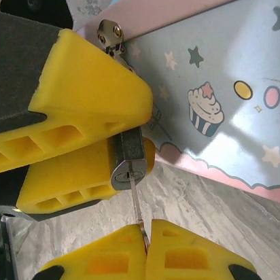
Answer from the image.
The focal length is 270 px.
Q: I'd like the distance from the camera to the spot at 54,224. Give it in cm.
A: ~35.2 centimetres
Q: i need the depth for the spot at 10,125
Give it in cm.
A: ~7.3 centimetres
Q: What's the camera's distance to the spot at 16,79 (cm)?
A: ~7.7 centimetres
Q: Please report the distance between the lens and the spot at 213,277. Give it in cm.
A: ~5.9 centimetres
Q: Pick the nearer of the spot at 201,245 and the spot at 42,263.
A: the spot at 201,245
Q: For this image, determine the depth of the spot at 54,77. Give it in cm.
A: ~7.5 centimetres
